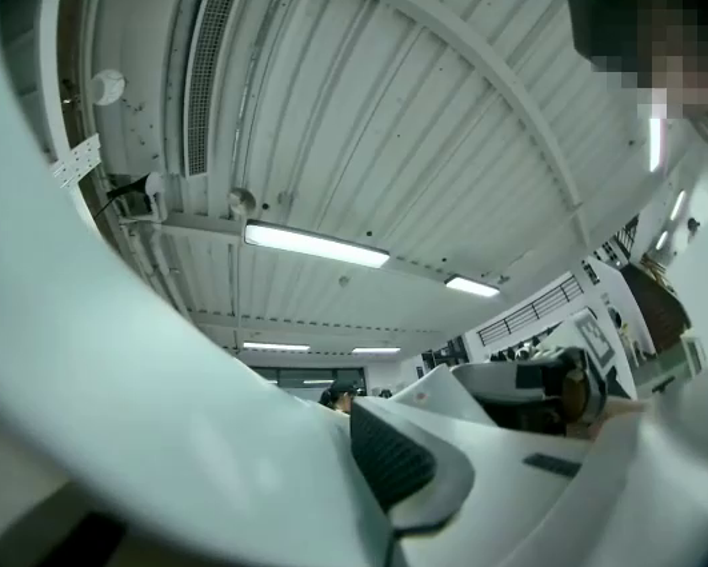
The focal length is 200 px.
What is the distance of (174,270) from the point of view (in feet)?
4.808

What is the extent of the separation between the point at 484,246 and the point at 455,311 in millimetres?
1938

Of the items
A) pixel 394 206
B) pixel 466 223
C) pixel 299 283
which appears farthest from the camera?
pixel 299 283

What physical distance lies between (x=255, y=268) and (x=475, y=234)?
8.512 feet

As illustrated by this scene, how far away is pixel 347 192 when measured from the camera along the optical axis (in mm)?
1623

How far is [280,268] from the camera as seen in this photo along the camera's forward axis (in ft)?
7.369

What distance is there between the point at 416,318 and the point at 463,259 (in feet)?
5.718

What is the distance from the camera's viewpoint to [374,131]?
1.245 metres

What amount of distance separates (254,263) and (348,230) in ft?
3.658

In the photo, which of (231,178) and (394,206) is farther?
(394,206)

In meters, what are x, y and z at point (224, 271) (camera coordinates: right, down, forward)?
(-1.513, -0.168, 2.097)

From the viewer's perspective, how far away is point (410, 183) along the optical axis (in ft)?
5.330

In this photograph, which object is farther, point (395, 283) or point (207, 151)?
point (395, 283)

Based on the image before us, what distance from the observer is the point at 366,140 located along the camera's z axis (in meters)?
1.293

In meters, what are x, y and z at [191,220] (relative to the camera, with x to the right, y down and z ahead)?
(-1.353, -0.568, 1.371)

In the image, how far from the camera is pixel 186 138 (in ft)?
2.485

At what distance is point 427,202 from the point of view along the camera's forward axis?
70.84 inches

